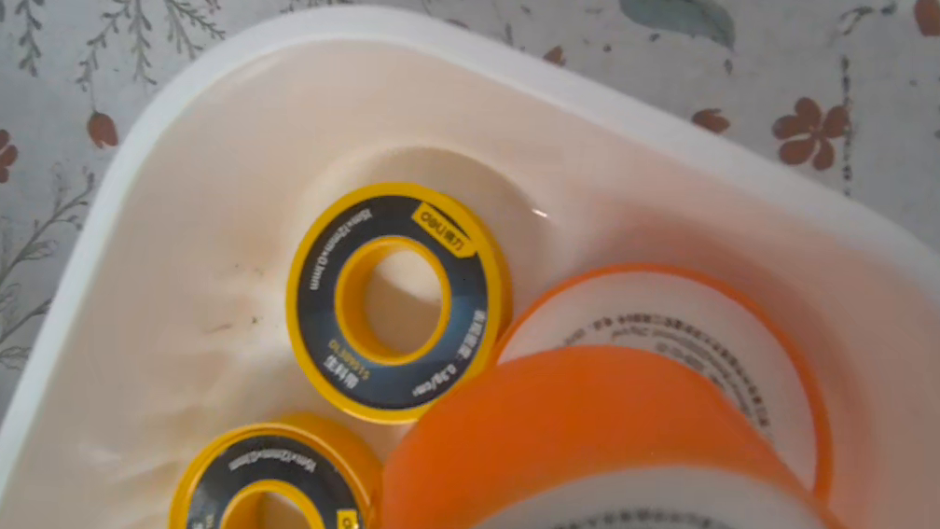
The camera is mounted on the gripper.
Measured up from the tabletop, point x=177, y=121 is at 0.065 m.
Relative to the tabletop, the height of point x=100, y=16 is 0.000 m.
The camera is 0.168 m above the tabletop.
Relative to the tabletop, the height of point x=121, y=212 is 0.065 m.
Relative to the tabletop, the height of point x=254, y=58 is 0.066 m.
